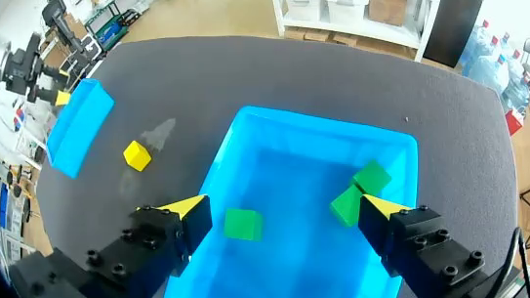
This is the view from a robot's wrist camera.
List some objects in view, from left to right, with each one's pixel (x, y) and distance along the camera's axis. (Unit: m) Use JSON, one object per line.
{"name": "yellow cube", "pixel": [135, 154], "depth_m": 0.236}
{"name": "green cube", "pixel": [247, 225], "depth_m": 0.173}
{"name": "cardboard box", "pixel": [318, 35], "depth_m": 1.466}
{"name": "green cube", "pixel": [346, 207], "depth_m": 0.169}
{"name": "green cube", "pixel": [372, 178], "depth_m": 0.178}
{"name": "white storage shelf", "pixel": [407, 34], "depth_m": 1.208}

